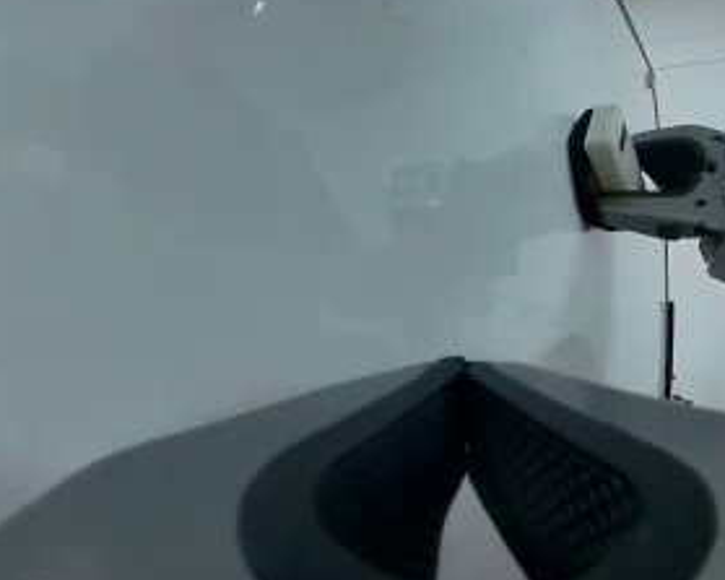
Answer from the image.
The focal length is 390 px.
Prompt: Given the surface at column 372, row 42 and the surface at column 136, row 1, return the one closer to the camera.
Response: surface at column 136, row 1

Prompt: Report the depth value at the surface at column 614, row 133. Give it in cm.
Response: 25.0

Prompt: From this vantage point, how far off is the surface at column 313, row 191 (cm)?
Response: 11.1

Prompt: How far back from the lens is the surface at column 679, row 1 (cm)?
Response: 135.7

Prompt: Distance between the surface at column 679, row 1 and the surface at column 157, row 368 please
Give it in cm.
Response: 275.1

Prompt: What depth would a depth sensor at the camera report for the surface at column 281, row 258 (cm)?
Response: 10.8

